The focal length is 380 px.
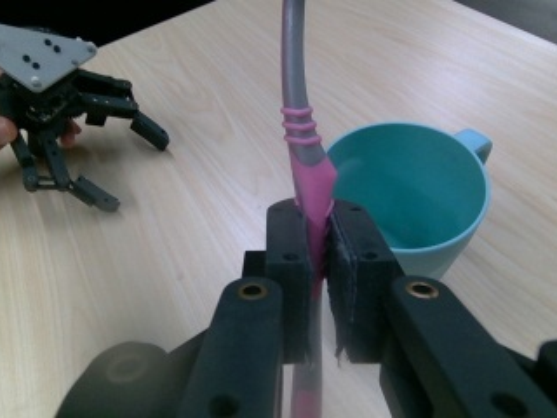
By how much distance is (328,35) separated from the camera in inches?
18.66

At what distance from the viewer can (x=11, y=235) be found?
1.114 ft

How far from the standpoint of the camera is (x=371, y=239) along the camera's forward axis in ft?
0.276

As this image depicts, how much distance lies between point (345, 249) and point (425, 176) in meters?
0.171

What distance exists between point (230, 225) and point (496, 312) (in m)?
0.202

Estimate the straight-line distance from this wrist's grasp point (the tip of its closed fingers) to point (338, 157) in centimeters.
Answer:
11.8

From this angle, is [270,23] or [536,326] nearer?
[536,326]

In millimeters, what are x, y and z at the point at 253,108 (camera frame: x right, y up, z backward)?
(-27, 107, -406)

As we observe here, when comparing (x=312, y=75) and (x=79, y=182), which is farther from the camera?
(x=312, y=75)

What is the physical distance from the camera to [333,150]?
0.703ft

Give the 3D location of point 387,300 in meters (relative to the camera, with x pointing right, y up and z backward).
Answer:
(0.021, -0.018, -0.073)

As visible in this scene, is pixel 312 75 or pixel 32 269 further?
pixel 312 75

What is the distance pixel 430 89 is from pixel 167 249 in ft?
0.987

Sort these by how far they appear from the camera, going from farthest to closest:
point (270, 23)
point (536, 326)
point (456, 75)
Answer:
point (270, 23) → point (456, 75) → point (536, 326)

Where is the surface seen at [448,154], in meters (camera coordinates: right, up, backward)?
(0.095, 0.031, -0.210)

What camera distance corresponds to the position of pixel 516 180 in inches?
11.98

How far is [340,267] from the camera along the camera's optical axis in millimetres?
86

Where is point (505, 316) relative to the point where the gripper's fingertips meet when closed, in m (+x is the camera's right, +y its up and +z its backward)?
(0.137, -0.063, -0.129)

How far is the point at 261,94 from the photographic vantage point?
0.418 meters

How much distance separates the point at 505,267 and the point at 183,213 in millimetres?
253

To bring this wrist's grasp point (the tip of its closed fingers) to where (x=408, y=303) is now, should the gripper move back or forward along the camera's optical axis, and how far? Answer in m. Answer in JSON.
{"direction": "back", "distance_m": 0.047}

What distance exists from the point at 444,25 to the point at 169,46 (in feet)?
1.163

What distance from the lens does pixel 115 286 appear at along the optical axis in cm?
29.3

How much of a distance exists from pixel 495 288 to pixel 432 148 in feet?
0.365

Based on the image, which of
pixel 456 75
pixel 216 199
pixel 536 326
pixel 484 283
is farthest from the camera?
pixel 456 75

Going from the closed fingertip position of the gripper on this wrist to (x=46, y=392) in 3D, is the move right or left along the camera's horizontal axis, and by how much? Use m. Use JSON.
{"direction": "left", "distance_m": 0.163}

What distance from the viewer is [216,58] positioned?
0.477 meters
